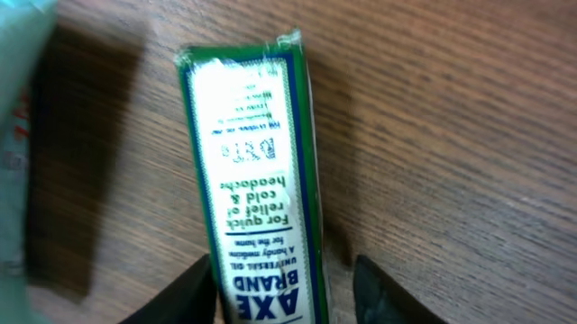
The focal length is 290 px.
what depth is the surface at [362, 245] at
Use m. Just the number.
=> 0.101
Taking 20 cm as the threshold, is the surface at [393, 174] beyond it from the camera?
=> no
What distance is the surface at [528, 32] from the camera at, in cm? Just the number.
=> 8.4
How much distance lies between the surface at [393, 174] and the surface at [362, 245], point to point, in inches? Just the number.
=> 1.1
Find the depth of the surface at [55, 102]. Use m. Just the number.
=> 0.105
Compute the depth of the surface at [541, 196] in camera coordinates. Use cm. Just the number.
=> 9.1
